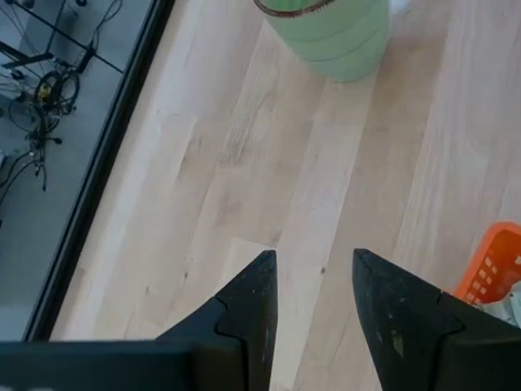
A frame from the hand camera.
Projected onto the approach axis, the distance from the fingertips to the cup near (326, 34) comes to 16 centimetres.
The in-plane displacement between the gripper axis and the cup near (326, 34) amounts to 2 centimetres to the right and 8 centimetres up.
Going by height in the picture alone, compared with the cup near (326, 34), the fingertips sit lower.
